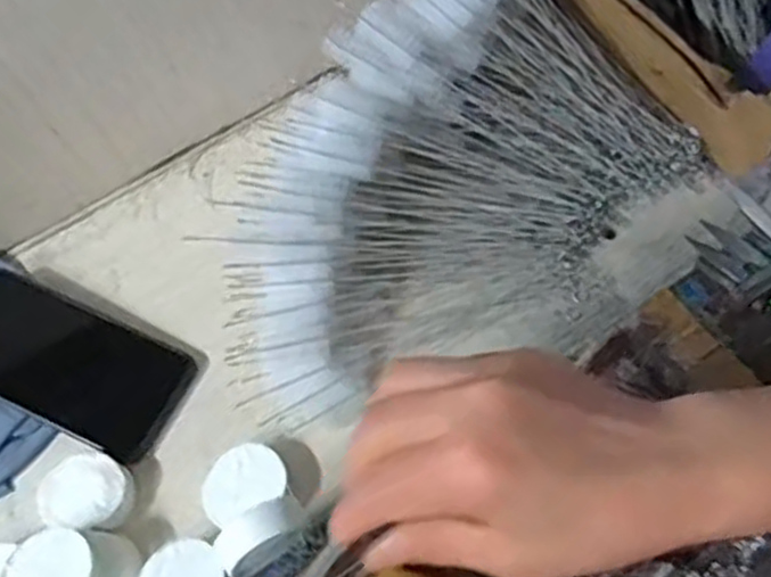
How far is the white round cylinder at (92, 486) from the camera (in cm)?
49.5
